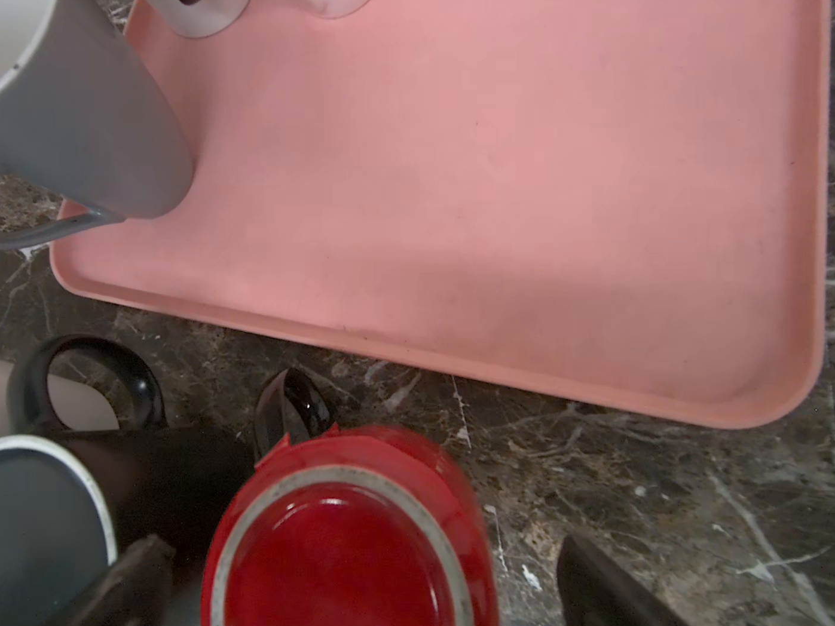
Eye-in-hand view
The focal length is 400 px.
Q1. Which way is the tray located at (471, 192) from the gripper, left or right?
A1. Right.

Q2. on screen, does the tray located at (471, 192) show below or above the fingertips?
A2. Above.

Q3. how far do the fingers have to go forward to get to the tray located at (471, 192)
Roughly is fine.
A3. 15 cm.

